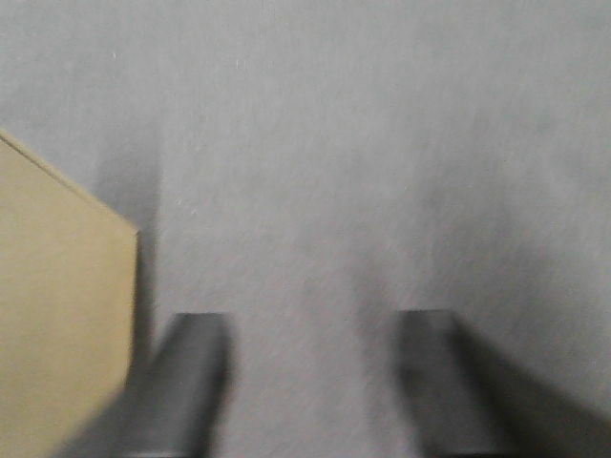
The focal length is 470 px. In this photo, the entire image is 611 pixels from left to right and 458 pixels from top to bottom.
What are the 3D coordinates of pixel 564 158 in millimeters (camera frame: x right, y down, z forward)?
(177, -38, 323)

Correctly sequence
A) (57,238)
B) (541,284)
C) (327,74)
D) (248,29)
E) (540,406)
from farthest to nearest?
(248,29) > (327,74) > (541,284) > (57,238) > (540,406)

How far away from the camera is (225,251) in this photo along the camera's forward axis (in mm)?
351

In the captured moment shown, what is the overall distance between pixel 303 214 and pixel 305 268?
0.139ft

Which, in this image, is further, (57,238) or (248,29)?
(248,29)

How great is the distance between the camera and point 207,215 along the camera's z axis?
14.46 inches

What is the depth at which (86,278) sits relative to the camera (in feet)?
0.967

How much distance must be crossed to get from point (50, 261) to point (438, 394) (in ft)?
0.795

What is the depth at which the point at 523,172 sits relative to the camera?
1.067 ft

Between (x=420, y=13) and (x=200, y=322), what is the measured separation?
375 mm

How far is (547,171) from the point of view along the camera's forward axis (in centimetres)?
32.2

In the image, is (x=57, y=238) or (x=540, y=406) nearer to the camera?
(x=540, y=406)

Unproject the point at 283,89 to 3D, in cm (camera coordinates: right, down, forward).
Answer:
(-1.8, -10.6, 40.2)

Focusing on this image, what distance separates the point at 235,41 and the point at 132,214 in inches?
7.29

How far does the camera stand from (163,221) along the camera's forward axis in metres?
0.374

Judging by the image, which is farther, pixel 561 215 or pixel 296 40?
pixel 296 40

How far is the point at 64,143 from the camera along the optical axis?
432 mm

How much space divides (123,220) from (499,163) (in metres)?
0.274

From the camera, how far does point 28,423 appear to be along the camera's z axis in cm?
23.5

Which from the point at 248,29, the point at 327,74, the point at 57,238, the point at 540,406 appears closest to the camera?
the point at 540,406

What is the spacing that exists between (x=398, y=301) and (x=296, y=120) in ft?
0.553

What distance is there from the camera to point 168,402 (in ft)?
0.265

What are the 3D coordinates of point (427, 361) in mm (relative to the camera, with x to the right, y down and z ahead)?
(24, 29, 94)
